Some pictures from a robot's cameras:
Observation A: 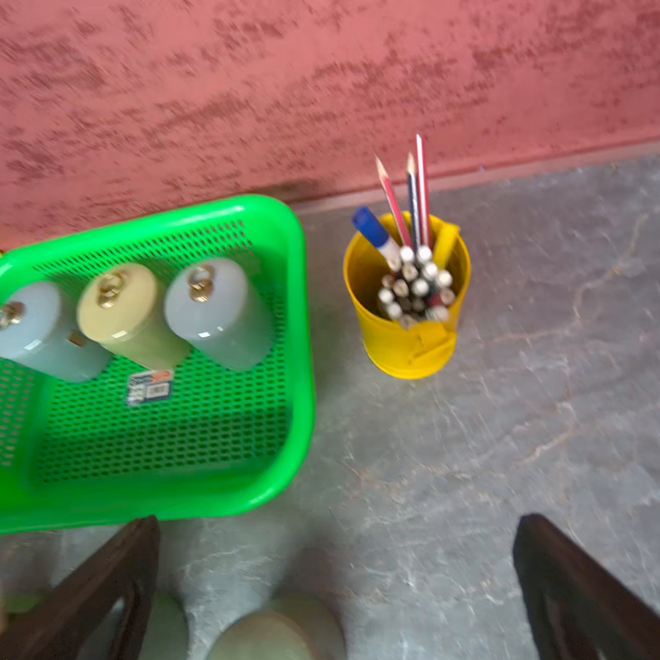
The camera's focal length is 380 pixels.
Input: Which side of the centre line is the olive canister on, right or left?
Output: Left.
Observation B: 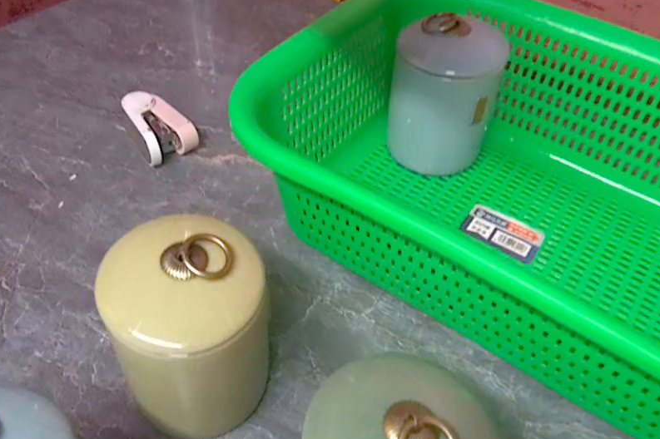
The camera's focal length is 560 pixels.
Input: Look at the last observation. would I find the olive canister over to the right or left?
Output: Left.
